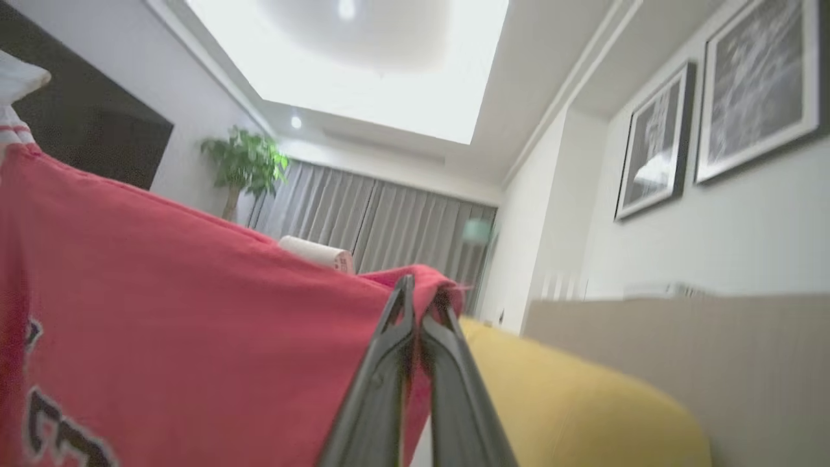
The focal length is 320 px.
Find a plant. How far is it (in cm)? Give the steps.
Pixel: (243, 163)
Endpoints: (213, 183), (281, 153)
Size in pixels = sqrt((281 - 213)^2 + (183 - 153)^2) = 74 px
Real size: about 75.2 cm
Depth = focal length * real size / size in pixels = 320 * 75.2 / 74 = 325.2 cm
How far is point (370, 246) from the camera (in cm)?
391.3
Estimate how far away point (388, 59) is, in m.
2.524
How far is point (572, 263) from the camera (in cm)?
185.0
